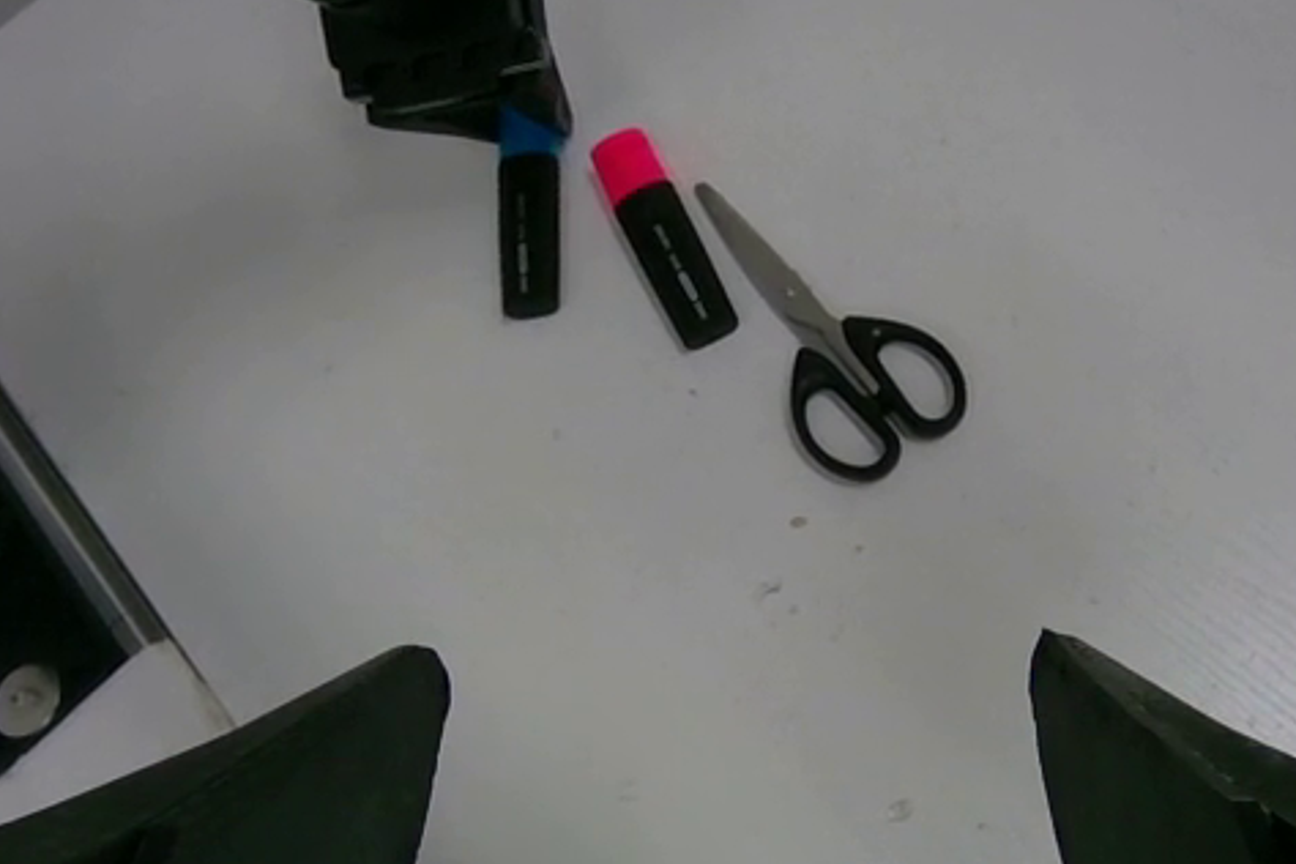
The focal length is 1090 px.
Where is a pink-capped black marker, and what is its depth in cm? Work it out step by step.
Position in the image: (663, 239)
Opposite edges: (633, 253), (692, 223)
Size in the image = √((692 − 633)² + (253 − 223)²) = 66 px
True size ≈ 2.6 cm
Distance = focal length × true size / size in the image = 1090 × 2.6 / 66 = 42.9 cm
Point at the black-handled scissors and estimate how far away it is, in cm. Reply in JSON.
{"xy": [851, 370], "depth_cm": 40.7}
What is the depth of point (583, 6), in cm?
50.1
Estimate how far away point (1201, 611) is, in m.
0.358
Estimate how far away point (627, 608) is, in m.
0.396
